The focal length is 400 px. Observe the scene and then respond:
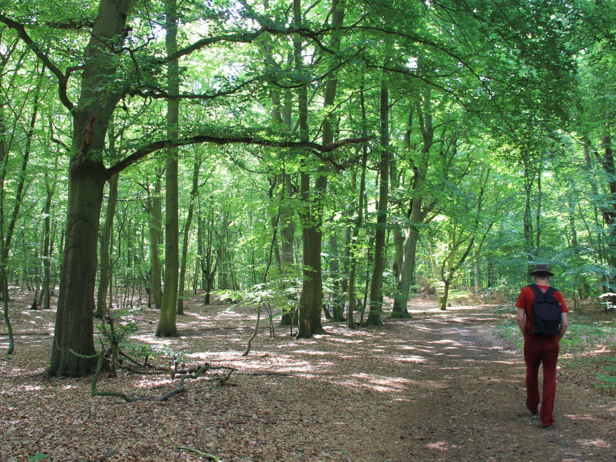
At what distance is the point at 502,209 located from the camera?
16.7 meters

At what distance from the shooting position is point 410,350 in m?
10.2

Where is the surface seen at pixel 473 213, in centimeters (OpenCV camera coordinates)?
(653, -71, 1579)

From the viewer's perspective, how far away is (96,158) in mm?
6132

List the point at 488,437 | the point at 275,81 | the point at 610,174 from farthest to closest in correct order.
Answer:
the point at 610,174, the point at 275,81, the point at 488,437

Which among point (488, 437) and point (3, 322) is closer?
point (488, 437)

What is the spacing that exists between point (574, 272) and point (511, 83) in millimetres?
7556

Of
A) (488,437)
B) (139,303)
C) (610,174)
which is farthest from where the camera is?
(139,303)

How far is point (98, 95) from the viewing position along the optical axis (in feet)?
21.2

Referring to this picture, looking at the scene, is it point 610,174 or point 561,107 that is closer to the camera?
point 561,107

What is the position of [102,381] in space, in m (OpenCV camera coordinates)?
(-3.12, 2.28, 6.00)

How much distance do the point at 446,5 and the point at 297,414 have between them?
23.6 ft

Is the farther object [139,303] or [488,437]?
[139,303]

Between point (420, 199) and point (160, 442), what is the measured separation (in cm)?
1437

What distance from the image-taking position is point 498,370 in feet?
24.6

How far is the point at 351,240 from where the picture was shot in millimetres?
15607

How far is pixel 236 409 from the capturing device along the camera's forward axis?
15.4 feet

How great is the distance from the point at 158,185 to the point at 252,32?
511 inches

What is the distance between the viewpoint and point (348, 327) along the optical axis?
13.6m

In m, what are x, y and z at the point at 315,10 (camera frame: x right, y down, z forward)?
(0.29, -8.74, 15.84)

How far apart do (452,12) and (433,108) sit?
7585 millimetres

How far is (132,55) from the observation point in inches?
205

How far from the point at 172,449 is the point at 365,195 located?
11.9 m
